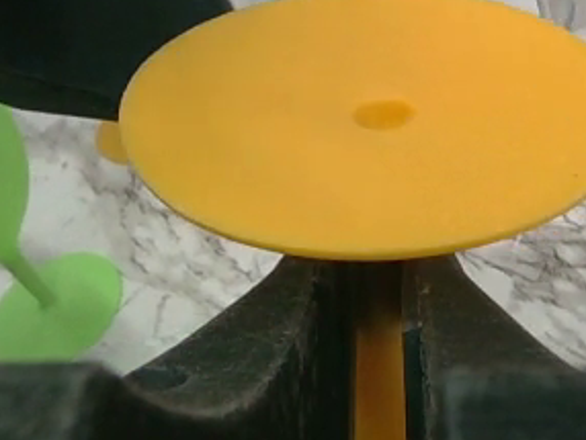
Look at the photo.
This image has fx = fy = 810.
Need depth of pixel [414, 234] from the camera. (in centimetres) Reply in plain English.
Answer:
The range from the camera to pixel [414, 234] is 9.2 cm.
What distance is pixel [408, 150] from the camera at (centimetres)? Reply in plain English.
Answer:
From the lens, pixel [408, 150] is about 10.5 cm away.
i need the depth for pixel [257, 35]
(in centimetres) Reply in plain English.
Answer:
Measured from the camera, pixel [257, 35] is 13.1 cm away.
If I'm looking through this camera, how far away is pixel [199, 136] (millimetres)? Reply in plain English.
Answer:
From the viewpoint of this photo, pixel [199, 136] is 110 mm away.
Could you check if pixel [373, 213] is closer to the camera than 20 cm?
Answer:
yes
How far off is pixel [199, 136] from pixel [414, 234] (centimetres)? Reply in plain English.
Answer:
The straight-line distance between pixel [414, 234] and pixel [199, 136] is 3.4 cm.
